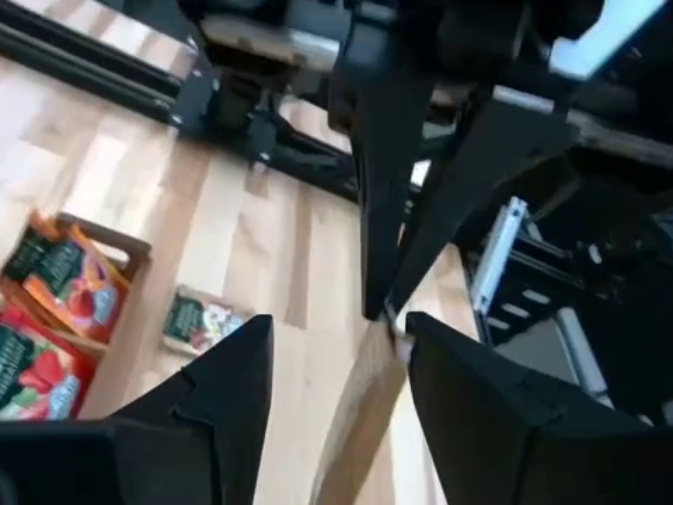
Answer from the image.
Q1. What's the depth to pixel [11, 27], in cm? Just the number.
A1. 46.6

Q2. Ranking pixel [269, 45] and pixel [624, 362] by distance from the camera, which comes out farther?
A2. pixel [624, 362]

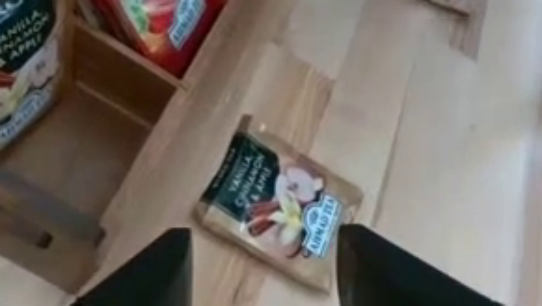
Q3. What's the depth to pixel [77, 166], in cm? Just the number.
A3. 25.1

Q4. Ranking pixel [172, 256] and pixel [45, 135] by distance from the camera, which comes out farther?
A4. pixel [45, 135]

